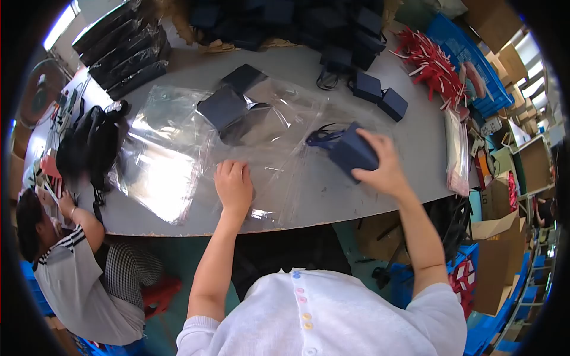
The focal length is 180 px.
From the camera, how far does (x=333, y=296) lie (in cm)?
22.6

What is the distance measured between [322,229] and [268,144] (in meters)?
0.30

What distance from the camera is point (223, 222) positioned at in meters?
0.33

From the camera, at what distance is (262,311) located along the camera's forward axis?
207mm

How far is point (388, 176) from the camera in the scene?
11.66 inches

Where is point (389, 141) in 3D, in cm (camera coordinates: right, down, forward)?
(20.0, -8.4, 34.0)

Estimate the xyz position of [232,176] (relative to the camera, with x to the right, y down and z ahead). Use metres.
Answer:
(-0.114, -0.009, 0.334)

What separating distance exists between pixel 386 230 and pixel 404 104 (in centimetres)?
51.8

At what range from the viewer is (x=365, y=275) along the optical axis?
1098mm

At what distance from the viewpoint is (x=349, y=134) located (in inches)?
13.35

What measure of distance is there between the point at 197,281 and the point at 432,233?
47.9cm

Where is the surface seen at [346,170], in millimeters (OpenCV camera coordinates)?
(112, -23, 371)

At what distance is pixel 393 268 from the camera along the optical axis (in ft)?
3.44

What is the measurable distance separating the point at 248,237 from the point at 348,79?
0.61 m

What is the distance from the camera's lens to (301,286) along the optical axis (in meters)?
0.27

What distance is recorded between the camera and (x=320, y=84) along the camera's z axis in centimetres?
51.1
